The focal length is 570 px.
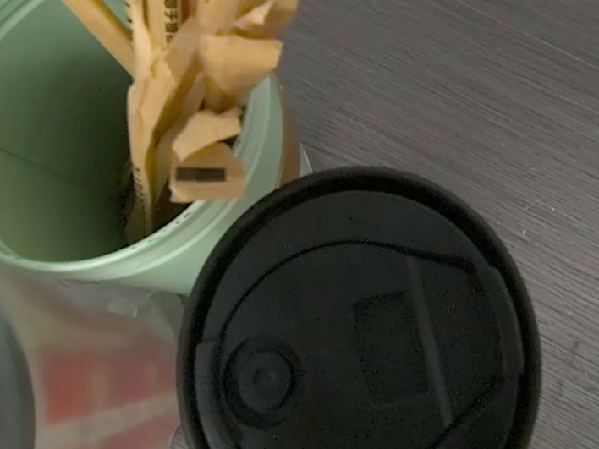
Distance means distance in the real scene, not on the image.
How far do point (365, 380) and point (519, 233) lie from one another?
0.214m

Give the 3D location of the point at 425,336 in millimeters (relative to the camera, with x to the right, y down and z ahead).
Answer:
(28, 22, 123)

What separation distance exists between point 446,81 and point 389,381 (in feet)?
0.798

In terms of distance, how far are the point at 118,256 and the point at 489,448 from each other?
0.107 m

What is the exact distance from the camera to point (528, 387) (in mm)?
121

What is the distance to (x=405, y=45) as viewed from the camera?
13.23 inches

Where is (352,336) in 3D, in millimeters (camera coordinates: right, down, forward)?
(12, 22, 126)

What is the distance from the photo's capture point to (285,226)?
5.19 inches

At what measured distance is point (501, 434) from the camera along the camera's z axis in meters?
0.119

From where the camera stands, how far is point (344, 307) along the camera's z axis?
127mm

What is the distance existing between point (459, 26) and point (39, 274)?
0.266 m

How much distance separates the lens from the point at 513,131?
317mm

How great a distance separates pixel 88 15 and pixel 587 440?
0.948 feet

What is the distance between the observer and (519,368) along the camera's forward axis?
0.120 meters

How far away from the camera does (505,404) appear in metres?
0.119

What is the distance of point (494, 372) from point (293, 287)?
0.047m

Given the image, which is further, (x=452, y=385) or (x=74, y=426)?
(x=74, y=426)

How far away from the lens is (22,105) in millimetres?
222

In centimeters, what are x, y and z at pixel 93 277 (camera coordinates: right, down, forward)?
(-5.7, 1.3, 17.6)
